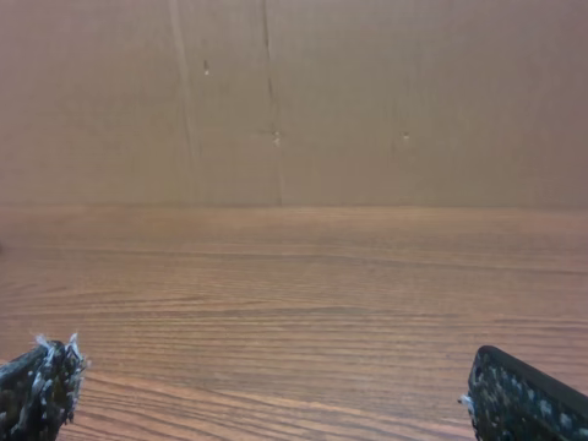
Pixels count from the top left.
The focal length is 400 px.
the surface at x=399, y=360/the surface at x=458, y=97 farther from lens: The surface at x=458, y=97
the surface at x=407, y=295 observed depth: 0.42 m
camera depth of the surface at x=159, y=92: 0.63 m
